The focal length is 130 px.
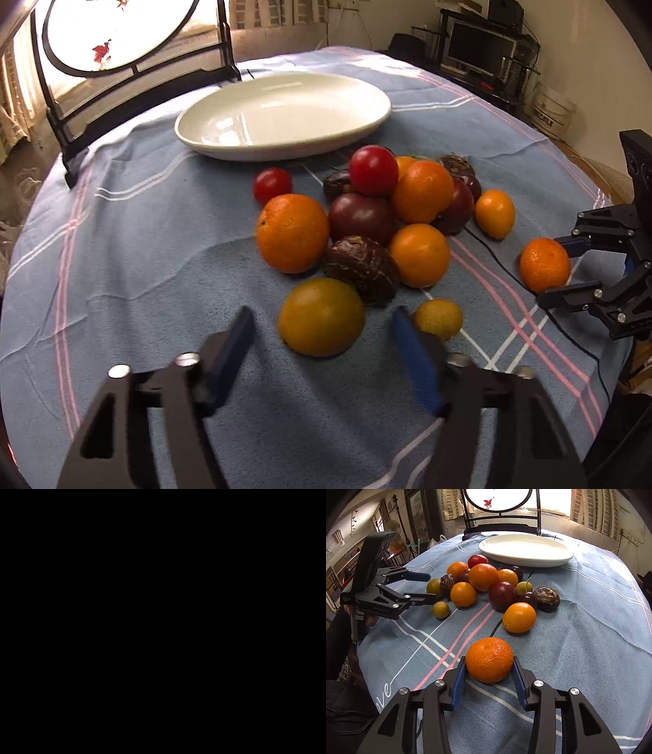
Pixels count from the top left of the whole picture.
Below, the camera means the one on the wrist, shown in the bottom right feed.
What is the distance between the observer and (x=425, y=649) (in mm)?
143

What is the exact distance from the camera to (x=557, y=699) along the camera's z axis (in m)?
0.063

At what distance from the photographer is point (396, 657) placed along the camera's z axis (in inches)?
5.32

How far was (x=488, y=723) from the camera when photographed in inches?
3.38

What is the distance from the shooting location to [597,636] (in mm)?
120

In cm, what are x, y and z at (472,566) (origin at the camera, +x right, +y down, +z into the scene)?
(-2.6, -9.5, 17.5)

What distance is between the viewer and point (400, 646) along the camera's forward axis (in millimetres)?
146

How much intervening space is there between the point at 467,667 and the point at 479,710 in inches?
1.63

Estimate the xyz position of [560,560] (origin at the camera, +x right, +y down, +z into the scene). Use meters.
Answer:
(0.140, -0.133, 0.194)

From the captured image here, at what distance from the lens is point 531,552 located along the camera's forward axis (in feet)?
0.934

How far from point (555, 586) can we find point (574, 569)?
13.0 centimetres

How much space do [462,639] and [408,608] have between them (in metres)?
0.090

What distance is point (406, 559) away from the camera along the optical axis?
1.983 meters

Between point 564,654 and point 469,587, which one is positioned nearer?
point 564,654

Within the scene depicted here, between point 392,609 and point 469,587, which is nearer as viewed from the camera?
point 392,609

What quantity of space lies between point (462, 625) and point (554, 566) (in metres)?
0.214

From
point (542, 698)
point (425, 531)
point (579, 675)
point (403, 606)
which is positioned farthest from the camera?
point (425, 531)
